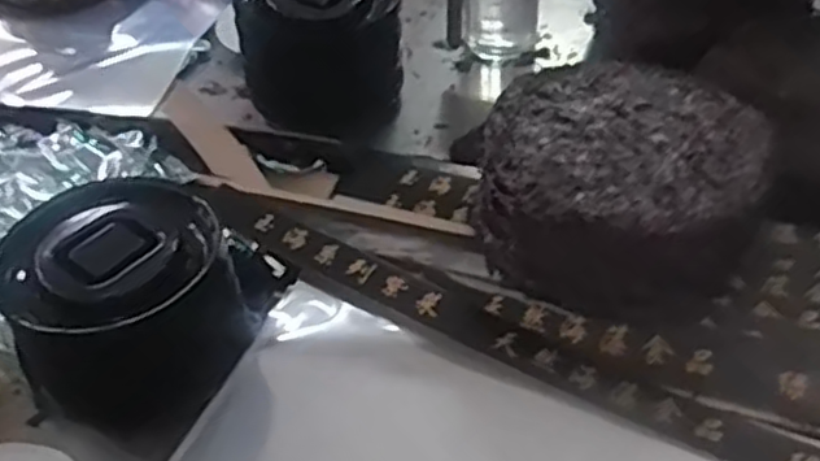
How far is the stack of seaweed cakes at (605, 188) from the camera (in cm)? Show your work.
Edges: (478, 186), (770, 186)
Actual size ~ 22.6 cm
Size in pixels = 770 - 478 = 292 px
Focal length ~ 840 px
Distance from the camera = focal length * actual size / size in pixels = 840 * 22.6 / 292 = 65.0 cm
